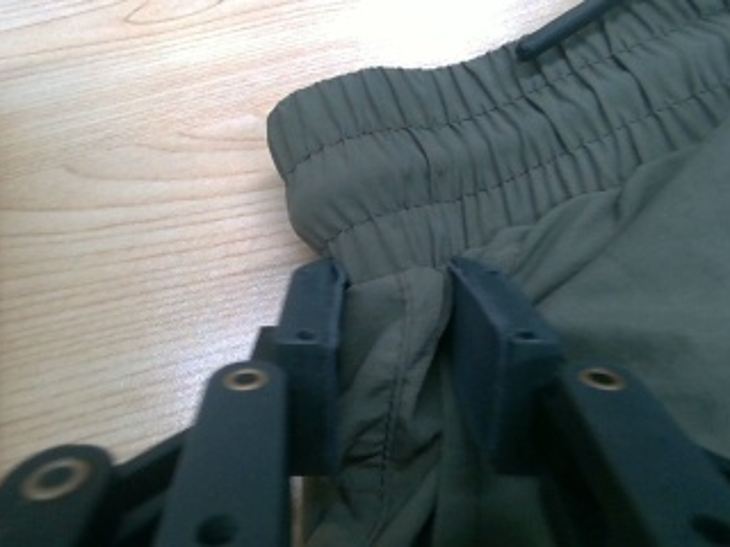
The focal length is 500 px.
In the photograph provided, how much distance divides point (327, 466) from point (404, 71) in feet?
0.325

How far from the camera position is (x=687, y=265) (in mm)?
117

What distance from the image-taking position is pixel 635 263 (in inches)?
4.47

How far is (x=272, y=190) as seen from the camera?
4.94 inches

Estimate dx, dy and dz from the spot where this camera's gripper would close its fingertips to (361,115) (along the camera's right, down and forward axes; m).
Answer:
(-0.006, -0.046, 0.007)

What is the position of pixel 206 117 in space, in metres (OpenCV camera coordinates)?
(-0.046, -0.045, 0.140)

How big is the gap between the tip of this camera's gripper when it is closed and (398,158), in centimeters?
3.4

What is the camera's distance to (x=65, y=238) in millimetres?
123

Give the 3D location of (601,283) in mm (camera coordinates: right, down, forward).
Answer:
(52, 2, 111)

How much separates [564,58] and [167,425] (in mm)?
141

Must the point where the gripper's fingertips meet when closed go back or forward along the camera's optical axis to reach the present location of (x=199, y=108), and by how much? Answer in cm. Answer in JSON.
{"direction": "forward", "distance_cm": 2.7}

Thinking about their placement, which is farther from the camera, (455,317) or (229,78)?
(229,78)

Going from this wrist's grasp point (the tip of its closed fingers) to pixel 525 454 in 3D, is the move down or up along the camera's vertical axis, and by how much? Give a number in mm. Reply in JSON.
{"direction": "down", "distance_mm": 21}

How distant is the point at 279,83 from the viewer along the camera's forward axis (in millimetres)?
146

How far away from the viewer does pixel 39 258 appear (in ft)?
0.394

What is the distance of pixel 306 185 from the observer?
0.108 m

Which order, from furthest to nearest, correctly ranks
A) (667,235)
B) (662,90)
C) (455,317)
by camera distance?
(662,90), (667,235), (455,317)

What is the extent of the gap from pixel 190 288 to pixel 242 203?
0.086 feet

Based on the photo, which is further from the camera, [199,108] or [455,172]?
[199,108]

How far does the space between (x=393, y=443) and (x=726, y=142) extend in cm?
11.8

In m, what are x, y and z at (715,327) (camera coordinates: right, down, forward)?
(0.072, 0.011, 0.104)

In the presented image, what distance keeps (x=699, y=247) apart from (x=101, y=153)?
6.06 inches

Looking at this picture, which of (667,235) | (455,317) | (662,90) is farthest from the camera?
(662,90)

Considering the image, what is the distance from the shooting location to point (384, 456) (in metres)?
0.087

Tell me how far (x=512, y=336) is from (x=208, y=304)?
7.3cm

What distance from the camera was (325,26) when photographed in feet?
0.513
